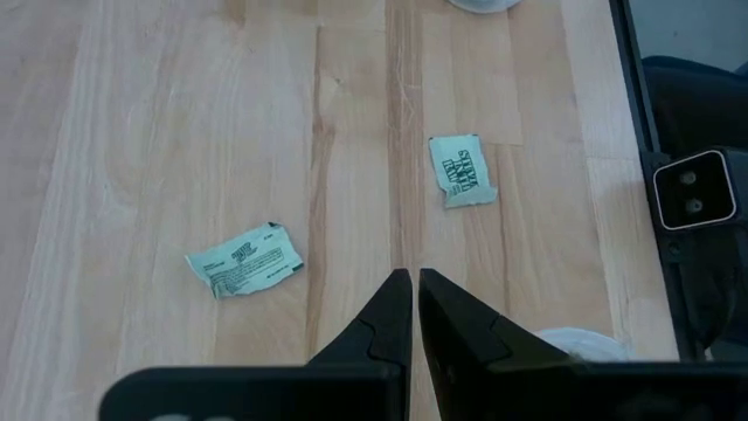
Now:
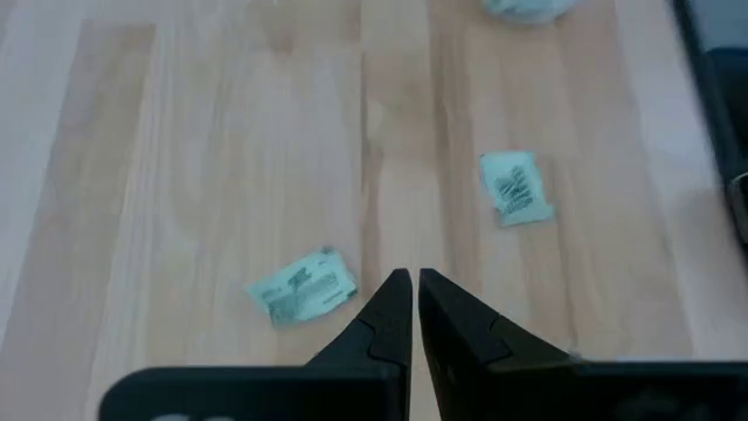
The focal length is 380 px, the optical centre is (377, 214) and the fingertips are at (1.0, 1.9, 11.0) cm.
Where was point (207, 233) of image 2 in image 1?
[147, 203]
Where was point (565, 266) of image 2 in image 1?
[504, 247]
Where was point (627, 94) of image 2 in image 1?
[570, 87]
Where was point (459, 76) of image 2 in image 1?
[414, 58]
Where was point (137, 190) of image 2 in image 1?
[68, 157]
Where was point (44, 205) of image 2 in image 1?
out of view
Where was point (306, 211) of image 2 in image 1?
[253, 184]
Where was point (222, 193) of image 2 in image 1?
[164, 163]
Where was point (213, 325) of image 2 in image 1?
[151, 298]
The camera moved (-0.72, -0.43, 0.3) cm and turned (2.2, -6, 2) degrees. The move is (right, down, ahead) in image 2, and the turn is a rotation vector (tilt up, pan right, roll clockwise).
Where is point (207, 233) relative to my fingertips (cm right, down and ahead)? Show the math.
Match in image 1: (147, 203)
Lens distortion: small
Without the rotation = (147, 203) rotated by (-2.2, 6, -2) degrees = (198, 225)
Parallax in x = 198 - 207 = -9 px, too small to triangulate
Depth ≈ 21.5 cm
Right of the camera = (x - centre x) · depth / focal length = (207 - 377) · 21.5 / 380 = -9.6 cm
Down from the camera = (y - centre y) · depth / focal length = (233 - 214) · 21.5 / 380 = 1.1 cm
Offset = (right, down, depth) - fingertips = (-9.6, 1.1, 21.5) - (1.0, 1.9, 11.0) = (-10.6, -0.8, 10.5) cm
Between the fingers? no
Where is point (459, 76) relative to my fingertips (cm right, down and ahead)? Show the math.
Match in image 1: (414, 58)
Lens distortion: small, but the point shifts too little to triangulate reliably
Depth ≈ 25.4 cm
Right of the camera = (x - centre x) · depth / focal length = (459 - 377) · 25.4 / 380 = 5.5 cm
Down from the camera = (y - centre y) · depth / focal length = (76 - 214) · 25.4 / 380 = -9.2 cm
Offset = (right, down, depth) - fingertips = (5.5, -9.2, 25.4) - (1.0, 1.9, 11.0) = (4.5, -11.1, 14.4) cm
Between the fingers? no
